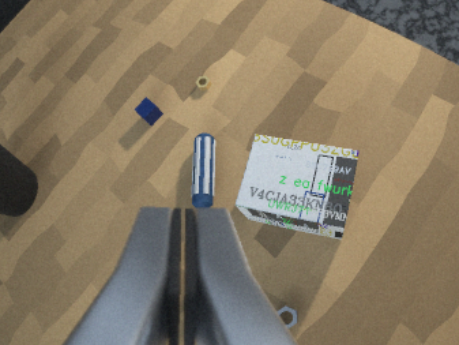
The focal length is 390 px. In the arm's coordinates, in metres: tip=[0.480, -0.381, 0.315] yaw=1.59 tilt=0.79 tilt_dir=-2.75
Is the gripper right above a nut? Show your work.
Nut: pixel (293, 312)
Where the gripper would land, going straight down: (280, 282)
Gap right in the image ~ 0.011 m
Gap up in the image ~ -0.024 m
Image right, in the arm's axes = (cos(yaw), sin(yaw)) = (cos(1.59), sin(1.59)) = (-0.019, 1.000)
Image up, in the arm's axes = (-sin(yaw), cos(yaw)) = (-1.000, -0.019)
Move = gap right * image right + gap up * image up = 0.011 * (-0.019, 1.000) + (-0.024) * (-1.000, -0.019) = (0.024, 0.011) m
Goal = tip + move = (0.480, -0.381) + (0.024, 0.011) = (0.504, -0.370) m
Length of the move = sqrt(0.024**2 + 0.011**2) = 0.026 m
Lined up (within 0.02 m)? 0.026 >= 0.02, so no
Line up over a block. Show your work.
Block: pixel (149, 111)
Where the gripper would land, going straight down: (280, 282)
Gap right in the image ~ -0.111 m
Gap up in the image ~ 0.163 m
Image right, in the arm's axes = (cos(yaw), sin(yaw)) = (cos(1.59), sin(1.59)) = (-0.019, 1.000)
Image up, in the arm's axes = (-sin(yaw), cos(yaw)) = (-1.000, -0.019)
Move = gap right * image right + gap up * image up = -0.111 * (-0.019, 1.000) + 0.163 * (-1.000, -0.019) = (-0.161, -0.114) m
Goal = tip + move = (0.480, -0.381) + (-0.161, -0.114) = (0.319, -0.495) m
Length of the move = sqrt((-0.161)**2 + (-0.114)**2) = 0.197 m
Already lined up (within 0.02 m)? 0.197 >= 0.02, so no
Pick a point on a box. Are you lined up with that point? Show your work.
Box: pixel (298, 186)
Where the gripper would land, going straight down: (280, 282)
Gap right in the image ~ 0.023 m
Gap up in the image ~ 0.063 m
Image right, in the arm's axes = (cos(yaw), sin(yaw)) = (cos(1.59), sin(1.59)) = (-0.019, 1.000)
Image up, in the arm's axes = (-sin(yaw), cos(yaw)) = (-1.000, -0.019)
Move = gap right * image right + gap up * image up = 0.023 * (-0.019, 1.000) + 0.063 * (-1.000, -0.019) = (-0.063, 0.022) m
Goal = tip + move = (0.480, -0.381) + (-0.063, 0.022) = (0.417, -0.359) m
Length of the move = sqrt((-0.063)**2 + 0.022**2) = 0.067 m
Lined up (within 0.02 m)? 0.067 >= 0.02, so no
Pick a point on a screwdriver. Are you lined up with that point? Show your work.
Screwdriver: pixel (203, 171)
Where the gripper would land, going straight down: (280, 282)
Gap right in the image ~ -0.056 m
Gap up in the image ~ 0.095 m
Image right, in the arm's axes = (cos(yaw), sin(yaw)) = (cos(1.59), sin(1.59)) = (-0.019, 1.000)
Image up, in the arm's axes = (-sin(yaw), cos(yaw)) = (-1.000, -0.019)
Move = gap right * image right + gap up * image up = -0.056 * (-0.019, 1.000) + 0.095 * (-1.000, -0.019) = (-0.094, -0.058) m
Goal = tip + move = (0.480, -0.381) + (-0.094, -0.058) = (0.386, -0.439) m
Length of the move = sqrt((-0.094)**2 + (-0.058)**2) = 0.110 m
Lined up (within 0.02 m)? 0.110 >= 0.02, so no
